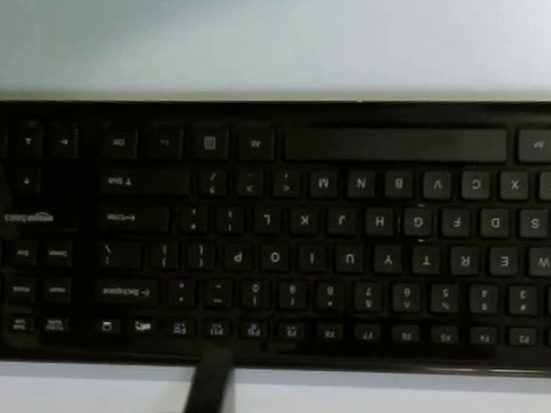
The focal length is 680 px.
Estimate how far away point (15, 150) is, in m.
0.357
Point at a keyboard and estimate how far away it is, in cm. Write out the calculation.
Position in the image: (322, 236)
Opposite edges: (242, 102), (242, 363)
Size in pixels = 363 - 102 = 261 px
Physical size: about 13.4 cm
Depth = focal length * physical size / size in pixels = 680 * 13.4 / 261 = 34.9 cm
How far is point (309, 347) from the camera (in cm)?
34.0
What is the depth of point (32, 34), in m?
0.371
